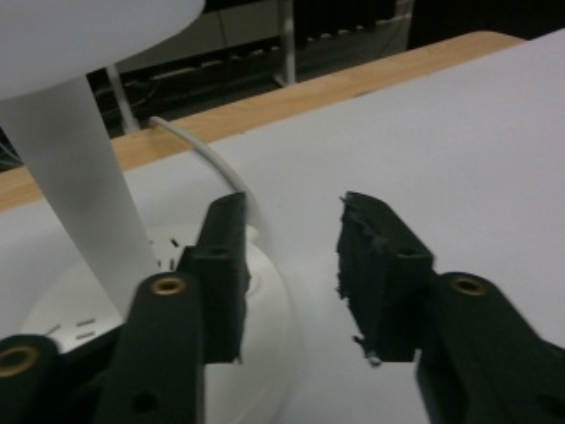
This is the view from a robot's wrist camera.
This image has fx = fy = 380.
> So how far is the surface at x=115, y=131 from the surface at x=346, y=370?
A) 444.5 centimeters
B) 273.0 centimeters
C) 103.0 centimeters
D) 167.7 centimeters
D) 167.7 centimeters
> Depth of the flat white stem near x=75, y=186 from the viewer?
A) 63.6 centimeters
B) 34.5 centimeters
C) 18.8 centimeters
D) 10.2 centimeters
D) 10.2 centimeters
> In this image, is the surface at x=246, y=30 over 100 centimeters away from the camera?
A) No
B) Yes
B) Yes
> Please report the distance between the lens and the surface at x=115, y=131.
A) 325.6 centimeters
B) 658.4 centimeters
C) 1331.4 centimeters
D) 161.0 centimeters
D) 161.0 centimeters
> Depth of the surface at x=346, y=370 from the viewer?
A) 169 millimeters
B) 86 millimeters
A) 169 millimeters
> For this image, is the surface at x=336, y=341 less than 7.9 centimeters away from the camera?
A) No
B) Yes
A) No
